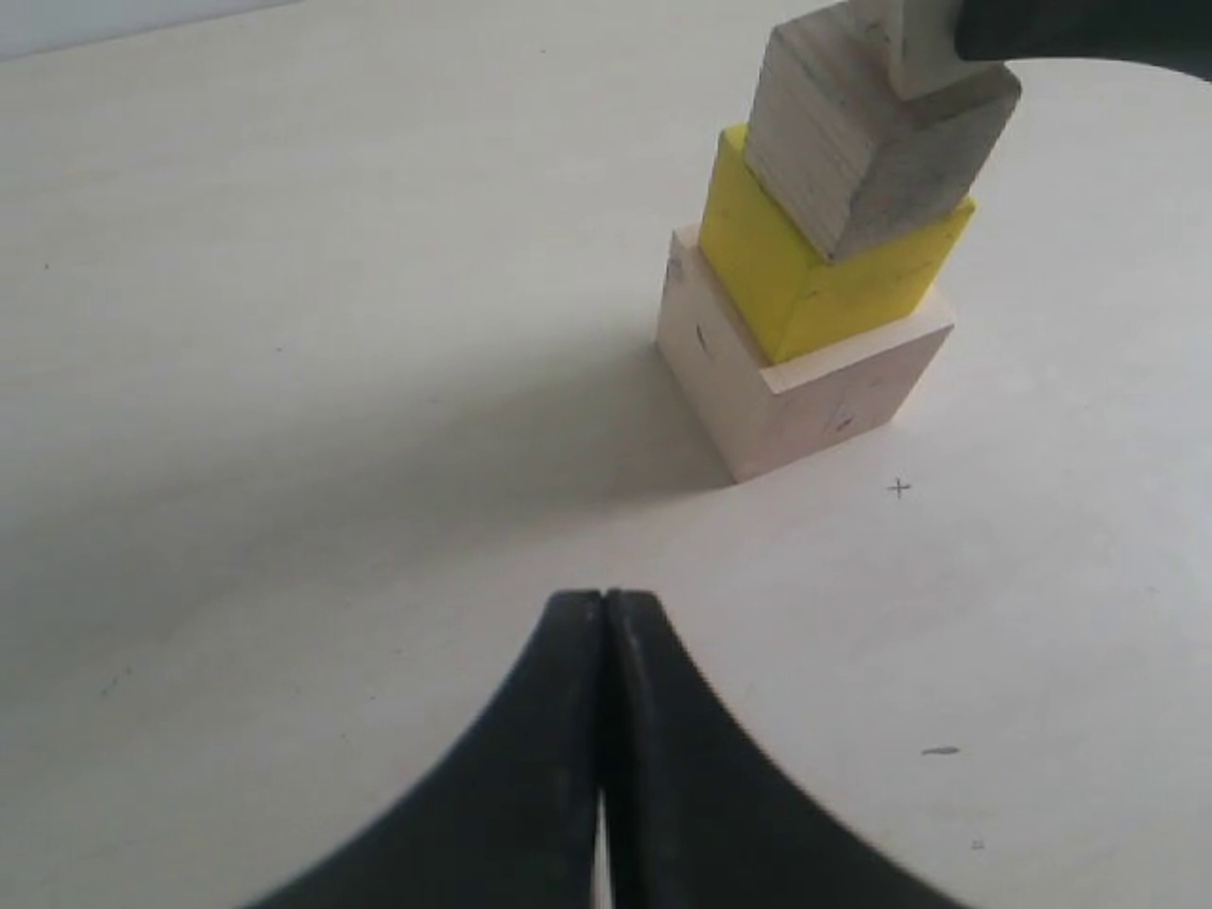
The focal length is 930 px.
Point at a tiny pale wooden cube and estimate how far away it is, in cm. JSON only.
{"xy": [767, 417], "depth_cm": 34.3}
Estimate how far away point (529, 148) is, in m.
0.49
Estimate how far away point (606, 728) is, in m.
0.10
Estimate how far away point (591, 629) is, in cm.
10.3
